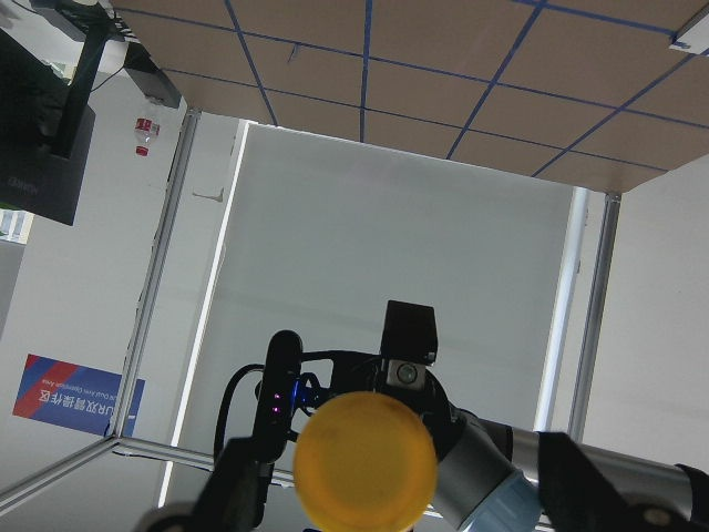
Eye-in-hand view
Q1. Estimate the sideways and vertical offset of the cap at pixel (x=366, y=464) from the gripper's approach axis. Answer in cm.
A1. It's 0.8 centimetres to the left and 3.5 centimetres down in the gripper's frame.

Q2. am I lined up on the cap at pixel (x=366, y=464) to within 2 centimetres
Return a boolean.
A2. False

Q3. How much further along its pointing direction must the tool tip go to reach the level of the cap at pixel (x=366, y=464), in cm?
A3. 5.9 centimetres along the approach axis.

